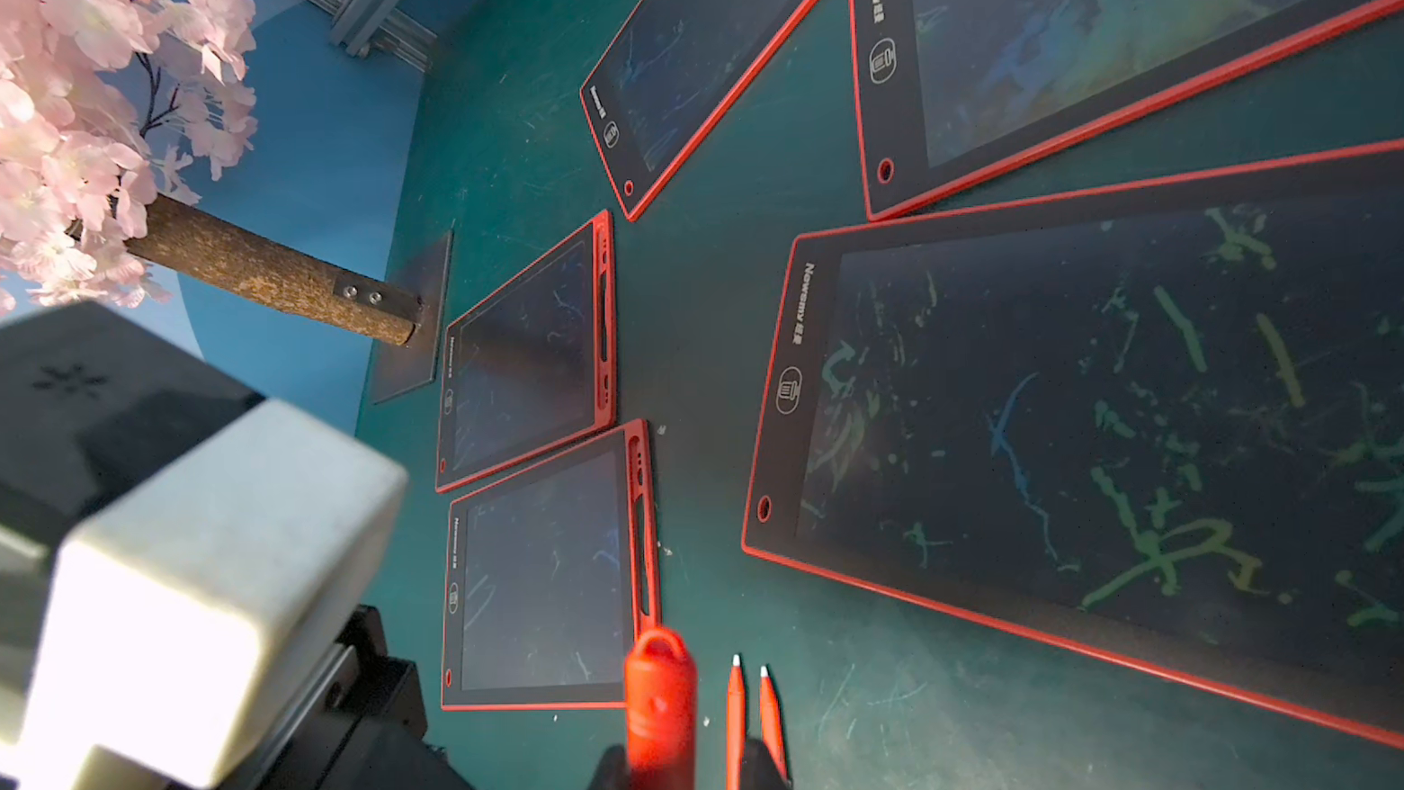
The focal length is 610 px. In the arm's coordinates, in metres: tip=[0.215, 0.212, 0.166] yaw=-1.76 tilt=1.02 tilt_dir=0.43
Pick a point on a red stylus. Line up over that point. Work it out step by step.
Red stylus: pixel (661, 680)
Where the gripper would land: (996, 713)
Error right in the picture ≈ 0.013 m, after correcting for the viewing angle (in raw pixels, the point is left of the landing spot)
Error up in the picture ≈ 0.016 m
Picture right, in the arm's axes = (cos(yaw), sin(yaw)) = (cos(-1.76), sin(-1.76)) = (-0.188, -0.982)
Picture up, in the arm's axes = (-sin(yaw), cos(yaw)) = (0.982, -0.188)
Move = error right × picture right + error up × picture up = 0.013 × (-0.188, -0.982) + 0.016 × (0.982, -0.188) = (0.013, -0.016) m
Goal = tip + move = (0.215, 0.212) + (0.013, -0.016) = (0.228, 0.196) m
Distance to move = √(0.013² + (-0.016)²) = 0.021 m
Lined up to begin with (within 0.02 m)? 0.021 ≥ 0.02, so no
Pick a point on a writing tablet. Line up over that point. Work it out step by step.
Writing tablet: pixel (1134, 421)
Where the gripper would land: (996, 713)
Error right in the picture ≈ 0.054 m
Error up in the picture ≈ 0.084 m
Picture right, in the arm's axes = (cos(yaw), sin(yaw)) = (cos(-1.76), sin(-1.76)) = (-0.188, -0.982)
Picture up, in the arm's axes = (-sin(yaw), cos(yaw)) = (0.982, -0.188)
Move = error right × picture right + error up × picture up = 0.054 × (-0.188, -0.982) + 0.084 × (0.982, -0.188) = (0.072, -0.069) m
Goal = tip + move = (0.215, 0.212) + (0.072, -0.069) = (0.287, 0.143) m
Distance to move = √(0.072² + (-0.069)²) = 0.100 m
Lined up to begin with (within 0.02 m)? 0.100 ≥ 0.02, so no
